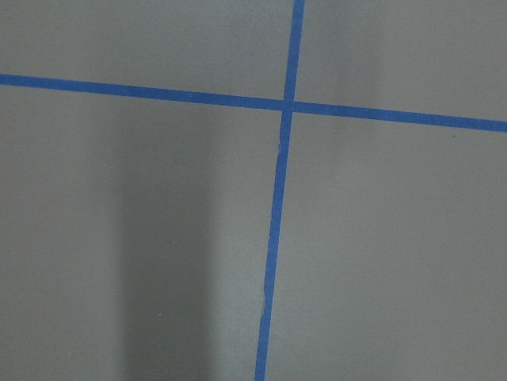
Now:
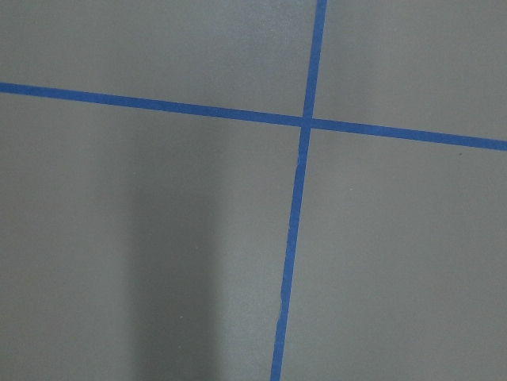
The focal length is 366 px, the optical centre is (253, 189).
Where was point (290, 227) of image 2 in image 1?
[272, 218]
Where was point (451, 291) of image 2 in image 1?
[445, 283]
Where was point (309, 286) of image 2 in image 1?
[293, 280]
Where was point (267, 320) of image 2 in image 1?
[250, 315]
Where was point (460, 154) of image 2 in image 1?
[454, 136]
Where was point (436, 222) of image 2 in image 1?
[428, 210]
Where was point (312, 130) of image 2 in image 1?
[294, 114]
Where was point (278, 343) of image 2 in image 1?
[262, 339]
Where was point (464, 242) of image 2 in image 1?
[458, 231]
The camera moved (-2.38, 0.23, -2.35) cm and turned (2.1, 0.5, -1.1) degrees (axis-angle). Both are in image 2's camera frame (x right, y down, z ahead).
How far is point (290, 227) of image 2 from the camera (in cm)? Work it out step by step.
Same point in image 1: (272, 218)
Lens distortion: small
Without the rotation = (272, 218) rotated by (-2.1, -0.5, 1.1) degrees = (268, 232)
Disparity in x = 268 - 290 = -22 px
Pixels from centre = 268 - 253 = 15 px
Depth = (focal length * move right - pixels from centre * move ahead) / disparity = (366 * (-2.38) - 15 * (-2.35)) / (-22) = (-871.08 - (-35.25)) / (-22) = -835.83 / (-22) = 38.0 cm
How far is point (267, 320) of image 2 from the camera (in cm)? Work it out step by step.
Same point in image 1: (250, 315)
Lens distortion: small
Without the rotation = (250, 315) rotated by (-2.1, -0.5, 1.1) degrees = (244, 330)
Disparity in x = 244 - 267 = -23 px
Pixels from centre = 244 - 253 = -9 px
Depth = (focal length * move right - pixels from centre * move ahead) / disparity = (366 * (-2.38) - (-9) * (-2.35)) / (-23) = (-871.08 - 21.15) / (-23) = -892.23 / (-23) = 38.8 cm
